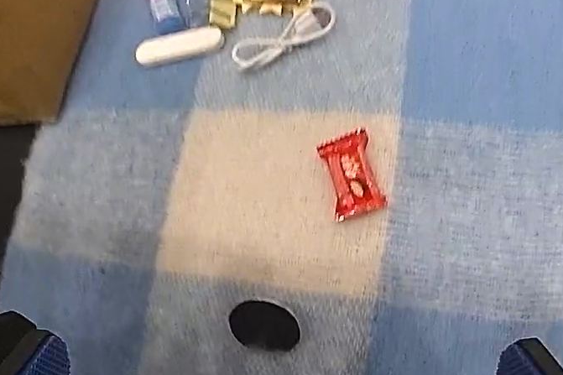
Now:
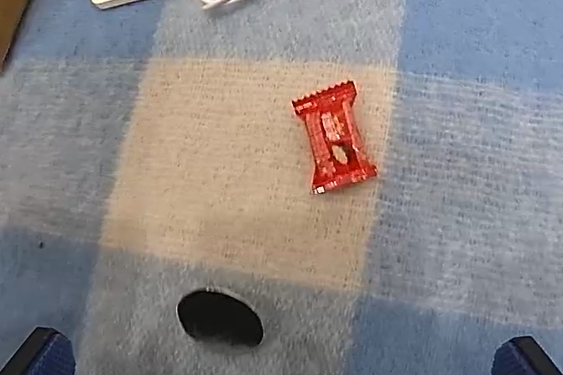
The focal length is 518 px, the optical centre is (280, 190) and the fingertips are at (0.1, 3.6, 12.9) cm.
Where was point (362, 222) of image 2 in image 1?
[376, 242]
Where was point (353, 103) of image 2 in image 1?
[366, 147]
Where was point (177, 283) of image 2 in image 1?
[225, 298]
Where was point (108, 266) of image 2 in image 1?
[164, 287]
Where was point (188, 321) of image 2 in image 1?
[236, 329]
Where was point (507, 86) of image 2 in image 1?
[490, 127]
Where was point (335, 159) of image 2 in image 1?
[353, 192]
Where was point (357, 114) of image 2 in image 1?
[370, 155]
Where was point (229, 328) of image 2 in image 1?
[270, 333]
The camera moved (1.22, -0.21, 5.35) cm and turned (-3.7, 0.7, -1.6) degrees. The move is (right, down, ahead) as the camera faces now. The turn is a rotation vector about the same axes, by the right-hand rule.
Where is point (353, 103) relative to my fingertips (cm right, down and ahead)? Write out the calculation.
Match in image 1: (366, 147)
Lens distortion: small
With the camera's turn undone = (366, 147) rotated by (3.7, -0.7, 1.6) degrees = (362, 116)
Shift in y = 116 - 103 = 13 px
Pixels from centre = 116 - 190 = -74 px
Depth = (focal length × move down - pixels from centre × move ahead) / shift = (518 × (-0.21) - (-74) × 5.35) / 13 = (-108.78 - (-395.9)) / 13 = 287.12 / 13 = 22.1 cm
Right of the camera = (x - centre x) × depth / focal length = (353 - 280) × 22.1 / 518 = 3.1 cm
Down from the camera = (y - centre y) × depth / focal length = (103 - 190) × 22.1 / 518 = -3.7 cm
Offset = (right, down, depth) - fingertips = (3.1, -3.7, 22.1) - (0.1, 3.6, 12.9) = (3.0, -7.3, 9.2) cm
Between the fingers? no
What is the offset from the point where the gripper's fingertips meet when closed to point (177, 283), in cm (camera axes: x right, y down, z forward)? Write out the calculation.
Match in image 1: (225, 298)
Lens distortion: small
With the camera's turn undone = (225, 298) rotated by (3.7, -0.7, 1.6) degrees = (217, 262)
Shift in x = 217 - 177 = 40 px
Pixels from centre = 217 - 280 = -63 px
Depth = (focal length × move right - pixels from centre × move ahead) / shift = (518 × 1.22 - (-63) × 5.35) / 40 = (631.96 - (-337.05)) / 40 = 969.01 / 40 = 24.2 cm
Right of the camera = (x - centre x) × depth / focal length = (177 - 280) × 24.2 / 518 = -4.8 cm
Down from the camera = (y - centre y) × depth / focal length = (283 - 190) × 24.2 / 518 = 4.3 cm
Offset = (right, down, depth) - fingertips = (-4.8, 4.3, 24.2) - (0.1, 3.6, 12.9) = (-4.9, 0.7, 11.3) cm
Between the fingers? no
